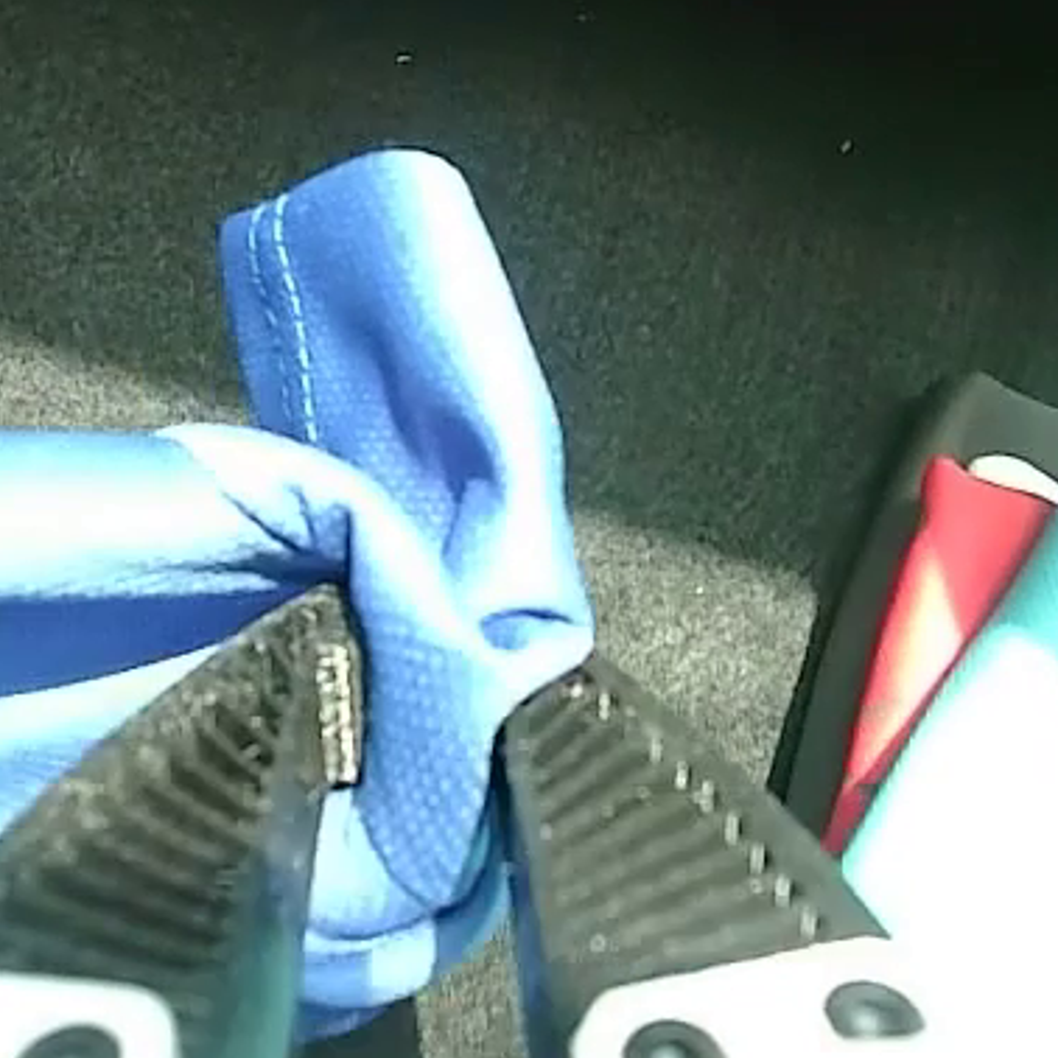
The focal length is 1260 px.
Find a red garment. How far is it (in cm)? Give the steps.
Pixel: (961, 558)
Endpoints: (839, 788), (991, 485)
Size in pixels = √((991 - 839)² + (788 - 485)²) = 339 px
Physical size ≈ 5.7 cm
Distance = focal length · physical size / size in pixels = 1260 · 5.7 / 339 = 21.2 cm
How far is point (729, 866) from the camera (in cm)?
9.5
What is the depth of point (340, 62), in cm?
24.3
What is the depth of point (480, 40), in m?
0.247
